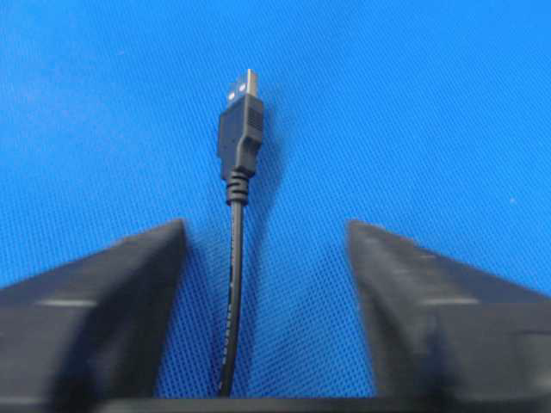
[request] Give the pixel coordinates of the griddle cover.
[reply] I can't find the griddle cover in this picture.
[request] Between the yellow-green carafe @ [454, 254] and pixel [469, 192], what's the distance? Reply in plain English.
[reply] I don't see the yellow-green carafe anywhere in the frame.
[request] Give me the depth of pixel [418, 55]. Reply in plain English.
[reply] I'd say 18.4 cm.
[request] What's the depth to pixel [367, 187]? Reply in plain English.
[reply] About 16.2 cm from the camera.
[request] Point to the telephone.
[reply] No telephone in view, so I can't say.
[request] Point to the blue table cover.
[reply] [413, 103]
